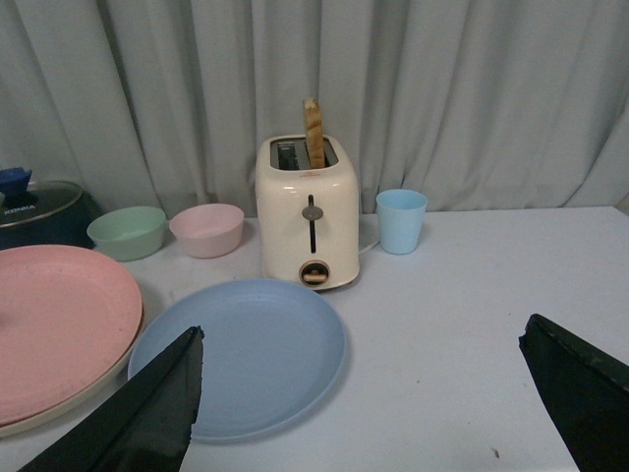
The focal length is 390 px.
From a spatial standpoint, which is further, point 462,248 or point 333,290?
point 462,248

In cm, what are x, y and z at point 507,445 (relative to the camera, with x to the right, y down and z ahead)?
(17.2, 18.3, 34.6)

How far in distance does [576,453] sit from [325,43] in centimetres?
56.8

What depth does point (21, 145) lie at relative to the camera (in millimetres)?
631

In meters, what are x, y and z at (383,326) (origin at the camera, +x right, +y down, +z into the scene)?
(0.084, 0.106, 0.480)

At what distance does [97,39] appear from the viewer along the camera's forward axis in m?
0.547

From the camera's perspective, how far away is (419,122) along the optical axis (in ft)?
2.044

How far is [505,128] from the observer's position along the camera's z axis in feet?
2.092

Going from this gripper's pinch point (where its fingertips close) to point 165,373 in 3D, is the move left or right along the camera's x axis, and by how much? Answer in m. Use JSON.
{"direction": "left", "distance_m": 0.039}

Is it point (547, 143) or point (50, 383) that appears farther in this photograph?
point (547, 143)

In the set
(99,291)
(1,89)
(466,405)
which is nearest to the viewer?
(466,405)

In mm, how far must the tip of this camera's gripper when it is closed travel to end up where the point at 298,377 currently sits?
331

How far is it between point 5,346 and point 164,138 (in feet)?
1.196

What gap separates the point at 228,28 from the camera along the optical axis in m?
0.537

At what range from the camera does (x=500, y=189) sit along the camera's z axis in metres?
0.705

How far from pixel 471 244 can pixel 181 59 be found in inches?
20.80

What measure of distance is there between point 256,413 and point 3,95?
1.972 feet

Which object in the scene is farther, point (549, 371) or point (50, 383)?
point (50, 383)

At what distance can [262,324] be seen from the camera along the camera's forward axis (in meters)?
0.478

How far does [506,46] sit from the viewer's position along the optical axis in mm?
576

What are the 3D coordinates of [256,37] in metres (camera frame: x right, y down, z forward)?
(-0.081, -0.280, 0.537)

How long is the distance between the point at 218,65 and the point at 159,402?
1.881 feet

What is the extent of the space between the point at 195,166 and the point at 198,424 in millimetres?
423

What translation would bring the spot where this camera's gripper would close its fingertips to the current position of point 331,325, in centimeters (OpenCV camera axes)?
(1.1, 7.6, 35.3)

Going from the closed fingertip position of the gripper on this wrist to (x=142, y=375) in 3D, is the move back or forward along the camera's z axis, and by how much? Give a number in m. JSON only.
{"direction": "back", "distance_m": 0.021}

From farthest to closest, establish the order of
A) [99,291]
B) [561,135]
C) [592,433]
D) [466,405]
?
1. [561,135]
2. [99,291]
3. [466,405]
4. [592,433]

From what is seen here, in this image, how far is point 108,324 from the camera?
0.481 m
